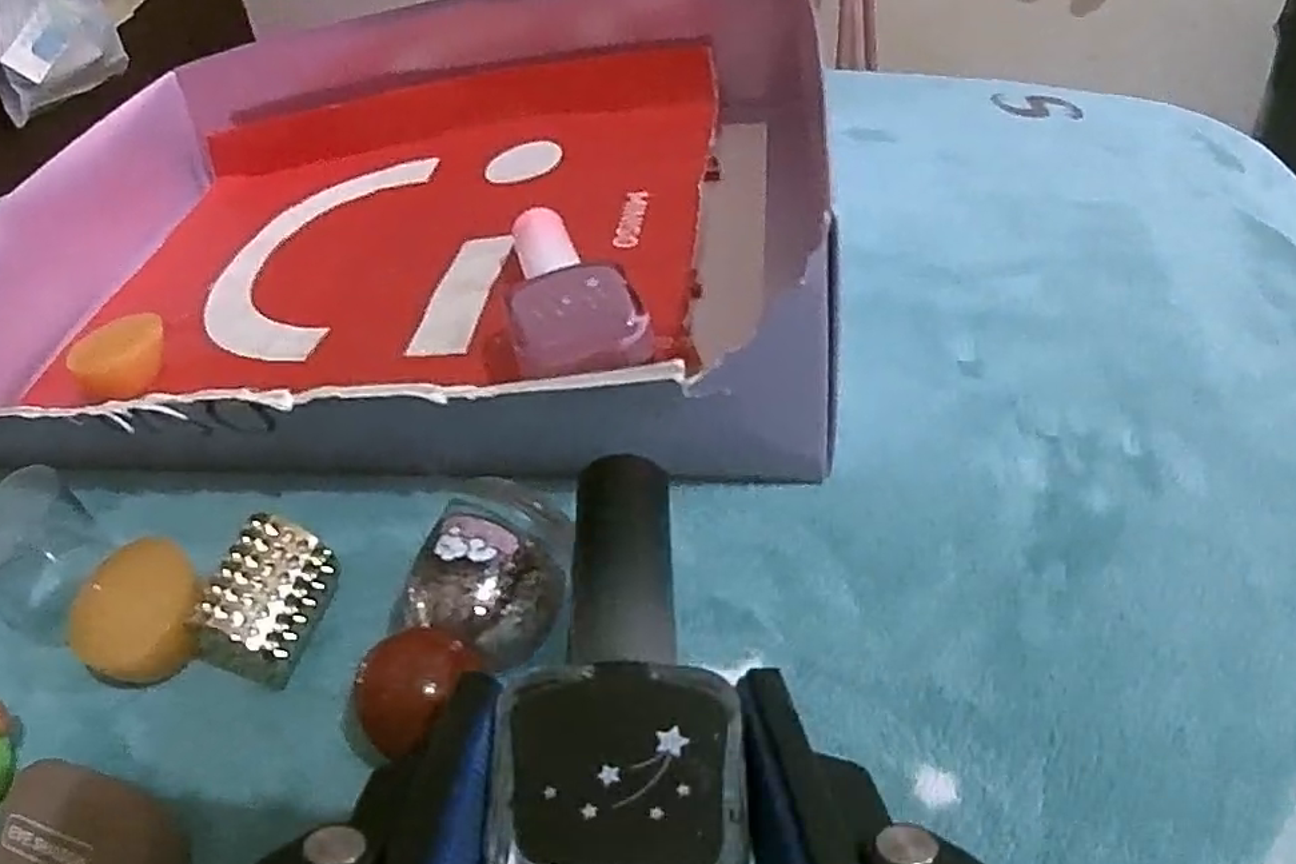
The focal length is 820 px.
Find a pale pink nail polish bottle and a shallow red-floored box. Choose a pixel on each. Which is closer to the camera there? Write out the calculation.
Pale pink nail polish bottle: at (579, 315), depth ≈ 20.2 cm
Shallow red-floored box: at (312, 200), depth ≈ 32.9 cm
Compare the depths: 20.2 < 32.9
Closer: pale pink nail polish bottle
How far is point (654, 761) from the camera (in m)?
0.102
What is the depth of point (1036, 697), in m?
0.137
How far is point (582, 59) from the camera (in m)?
0.311
